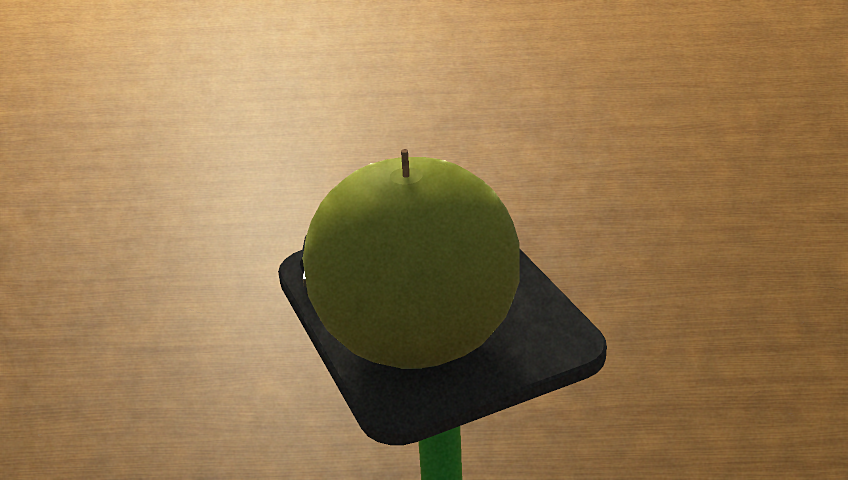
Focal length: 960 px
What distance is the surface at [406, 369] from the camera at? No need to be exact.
37 cm

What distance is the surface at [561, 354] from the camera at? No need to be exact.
37 cm

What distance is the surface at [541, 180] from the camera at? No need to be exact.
87 cm

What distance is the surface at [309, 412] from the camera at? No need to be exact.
64 cm

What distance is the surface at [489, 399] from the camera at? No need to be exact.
36 cm

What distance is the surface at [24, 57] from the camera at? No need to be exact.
115 cm

